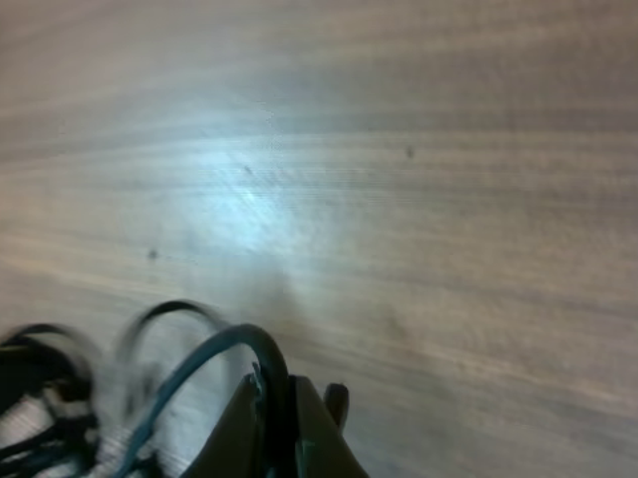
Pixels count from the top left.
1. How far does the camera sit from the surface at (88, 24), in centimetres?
43.8 cm.
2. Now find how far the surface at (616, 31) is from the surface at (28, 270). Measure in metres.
0.549 m.
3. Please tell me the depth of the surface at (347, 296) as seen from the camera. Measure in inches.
12.1 in.
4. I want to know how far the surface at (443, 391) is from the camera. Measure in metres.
0.278 m.
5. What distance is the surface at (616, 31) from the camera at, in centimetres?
25.5 cm.
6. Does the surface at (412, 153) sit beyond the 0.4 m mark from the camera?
No.
